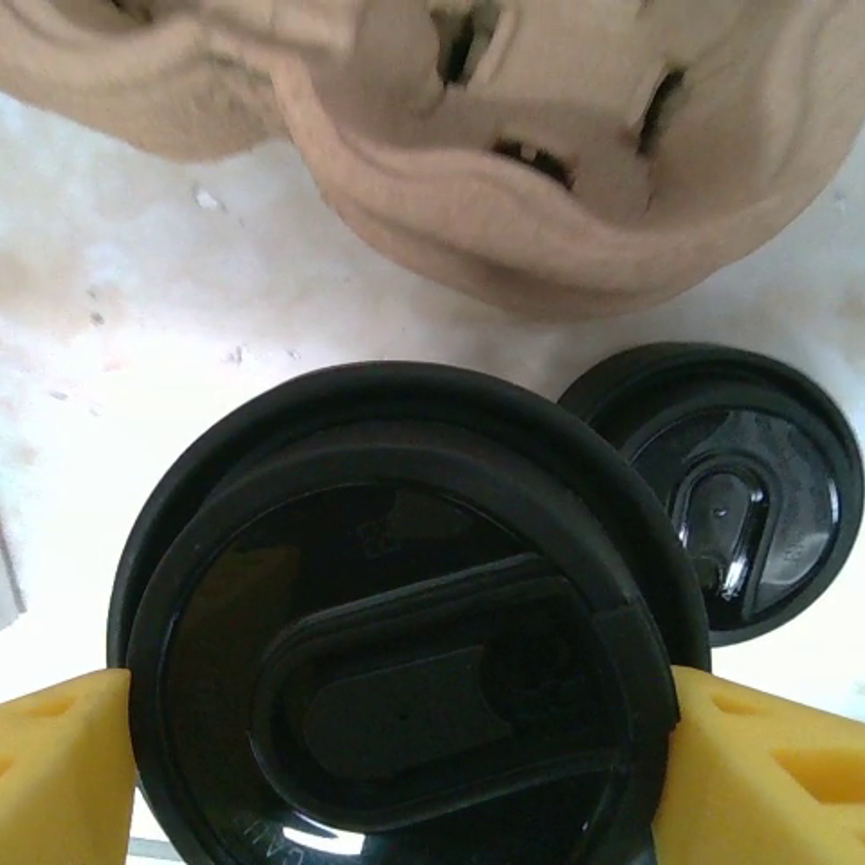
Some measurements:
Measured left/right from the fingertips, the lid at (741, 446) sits 9.2 cm right.
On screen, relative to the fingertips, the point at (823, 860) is lower.
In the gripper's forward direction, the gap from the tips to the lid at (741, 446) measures 9.6 cm.
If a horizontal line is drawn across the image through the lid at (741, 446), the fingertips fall below it.
